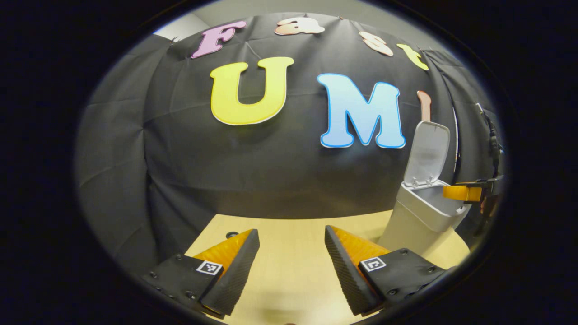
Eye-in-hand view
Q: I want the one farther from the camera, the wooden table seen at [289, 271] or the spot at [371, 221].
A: spot at [371, 221]
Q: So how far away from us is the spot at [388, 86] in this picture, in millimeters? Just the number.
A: 432
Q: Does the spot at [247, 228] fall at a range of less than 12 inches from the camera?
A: No.
